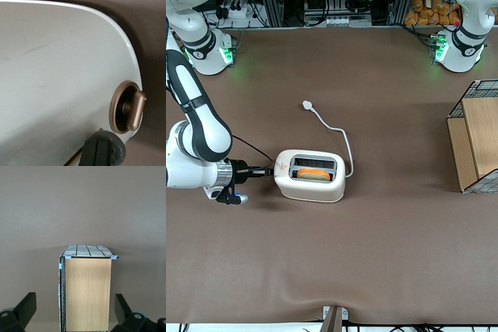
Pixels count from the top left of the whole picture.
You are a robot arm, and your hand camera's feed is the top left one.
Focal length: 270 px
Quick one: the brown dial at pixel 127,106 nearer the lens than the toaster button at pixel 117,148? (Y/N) N
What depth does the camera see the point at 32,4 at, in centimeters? Close to 23.9 centimeters.
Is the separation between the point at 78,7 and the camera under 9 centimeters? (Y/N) N
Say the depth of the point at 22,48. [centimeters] It's about 16.7 centimeters away.
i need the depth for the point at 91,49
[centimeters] The camera is 18.1 centimeters from the point at 91,49.
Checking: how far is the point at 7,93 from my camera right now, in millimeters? Approximately 144 millimeters.
